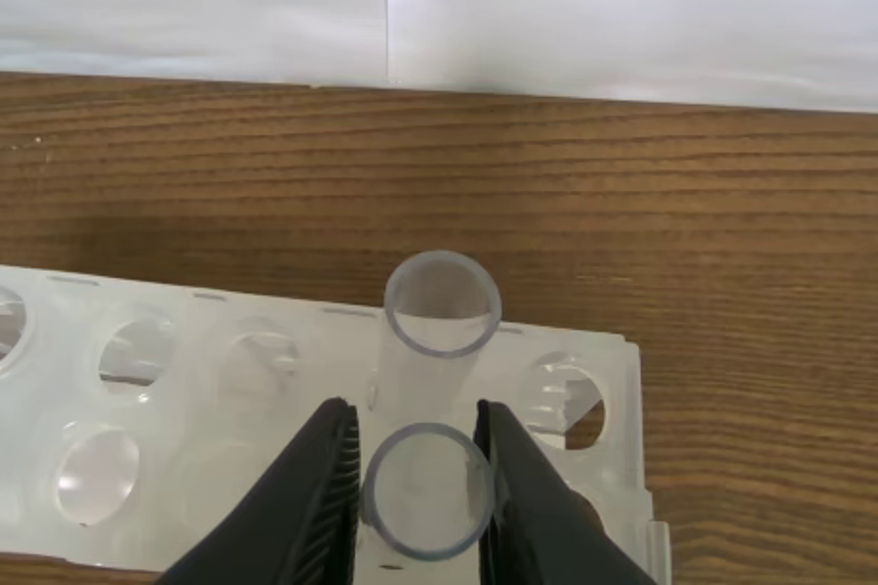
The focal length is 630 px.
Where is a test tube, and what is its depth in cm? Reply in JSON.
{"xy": [427, 493], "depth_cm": 8.0}
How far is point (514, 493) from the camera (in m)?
0.075
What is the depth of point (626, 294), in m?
0.238
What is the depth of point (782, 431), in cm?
21.5
